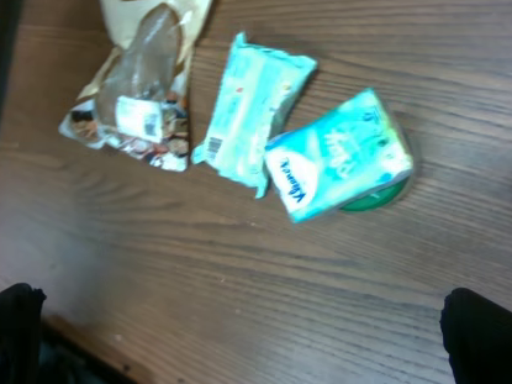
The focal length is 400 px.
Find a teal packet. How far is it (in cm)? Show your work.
Pixel: (264, 75)
Endpoints: (225, 177), (276, 50)
Size in the image = sqrt((276 - 225)^2 + (177 - 50)^2) = 137 px
True size ≈ 12.1 cm
Depth = focal length * true size / size in the image = 400 * 12.1 / 137 = 35.3 cm
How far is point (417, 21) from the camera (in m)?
0.307
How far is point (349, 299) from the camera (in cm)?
32.5
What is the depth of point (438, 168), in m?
0.297
